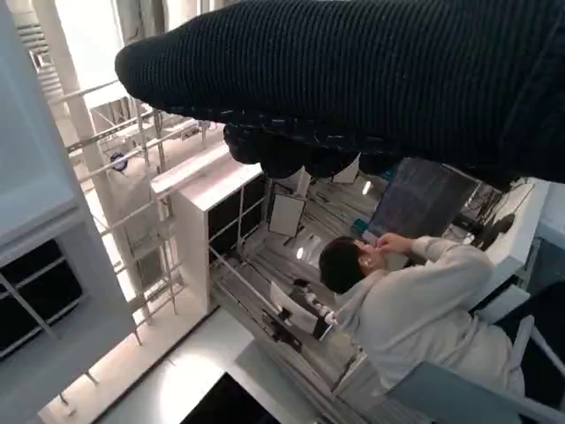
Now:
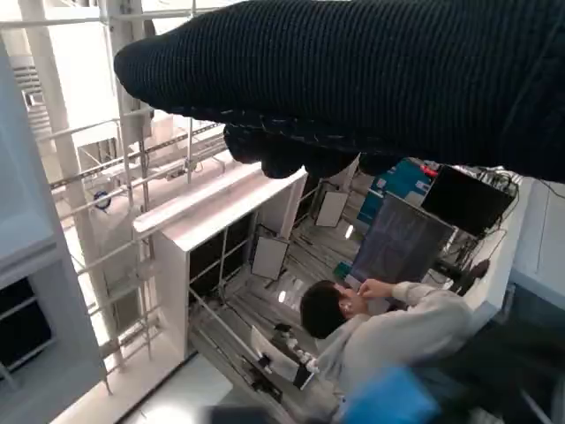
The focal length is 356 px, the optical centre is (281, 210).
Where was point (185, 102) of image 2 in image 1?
on the gripper
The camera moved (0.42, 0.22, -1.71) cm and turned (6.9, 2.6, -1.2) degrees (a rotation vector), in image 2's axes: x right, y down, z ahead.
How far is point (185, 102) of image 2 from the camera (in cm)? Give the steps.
Same point in image 1: it moves with the camera, so can't triangulate
Depth ≈ 8.1 cm
